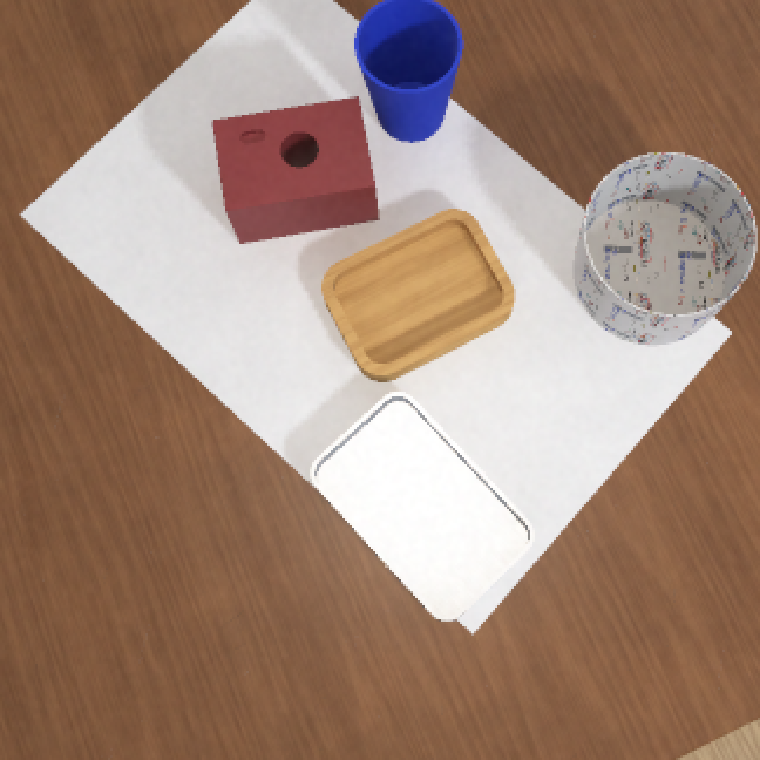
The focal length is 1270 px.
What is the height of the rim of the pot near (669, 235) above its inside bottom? 8.7 centimeters.
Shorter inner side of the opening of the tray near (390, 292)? 7.9 centimeters.
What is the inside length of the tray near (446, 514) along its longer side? 14.4 centimeters.
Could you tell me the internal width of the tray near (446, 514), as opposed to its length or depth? 8.8 centimeters.
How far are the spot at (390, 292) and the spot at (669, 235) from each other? 22.1 centimeters.
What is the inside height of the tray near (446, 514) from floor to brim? 2.1 centimeters.
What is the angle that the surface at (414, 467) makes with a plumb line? 90°.
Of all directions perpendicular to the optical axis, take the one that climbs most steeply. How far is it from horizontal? 13°.
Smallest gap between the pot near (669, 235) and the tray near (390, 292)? 4.8 centimeters.
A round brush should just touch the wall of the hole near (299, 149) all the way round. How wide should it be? 2.8 centimeters.
